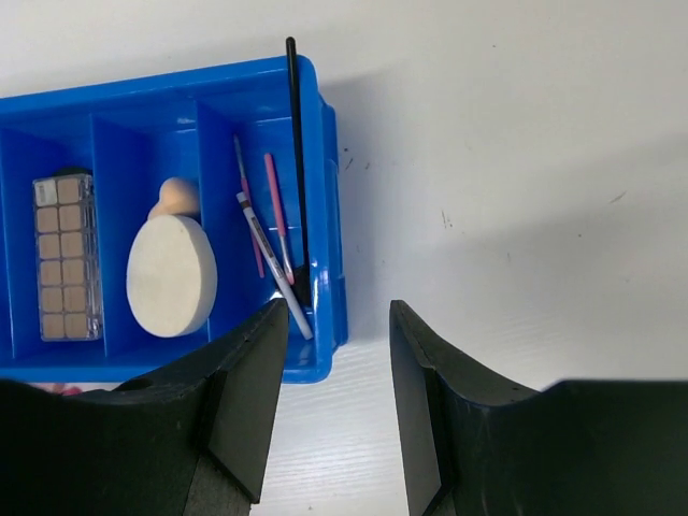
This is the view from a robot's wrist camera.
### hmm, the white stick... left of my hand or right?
Confirmed: left.

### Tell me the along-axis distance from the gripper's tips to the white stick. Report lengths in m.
Close to 0.152 m.

